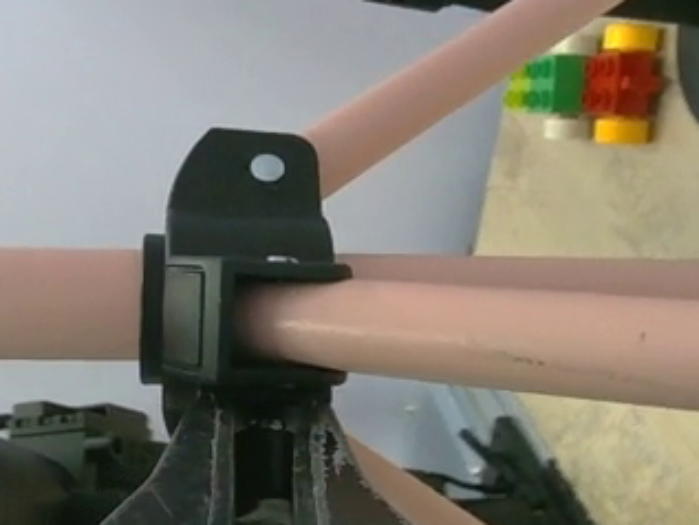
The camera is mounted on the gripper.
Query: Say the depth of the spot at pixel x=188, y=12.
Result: 70.8 centimetres.
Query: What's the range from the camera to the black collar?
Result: 13.8 centimetres.
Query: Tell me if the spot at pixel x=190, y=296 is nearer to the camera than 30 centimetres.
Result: Yes.
